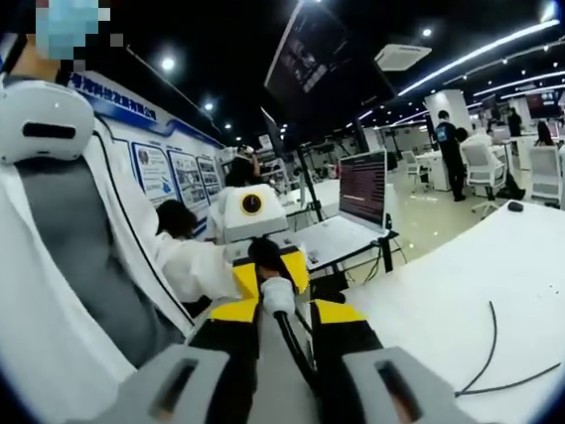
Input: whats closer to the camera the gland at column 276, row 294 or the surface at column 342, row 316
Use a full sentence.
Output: In the comparison between the gland at column 276, row 294 and the surface at column 342, row 316, the closer to the camera is the surface at column 342, row 316.
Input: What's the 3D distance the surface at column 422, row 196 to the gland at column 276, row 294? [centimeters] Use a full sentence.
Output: Measured point to point, the surface at column 422, row 196 and the gland at column 276, row 294 are 462.4 cm apart.
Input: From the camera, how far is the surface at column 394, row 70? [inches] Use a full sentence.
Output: The surface at column 394, row 70 is at a depth of 110.7 in.
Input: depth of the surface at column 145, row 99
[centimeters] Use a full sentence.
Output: The estimated depth of the surface at column 145, row 99 from the camera is 210.3 cm.
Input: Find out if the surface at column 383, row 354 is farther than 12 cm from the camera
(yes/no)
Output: No
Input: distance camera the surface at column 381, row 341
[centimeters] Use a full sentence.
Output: The surface at column 381, row 341 sits 36.2 cm from the camera.
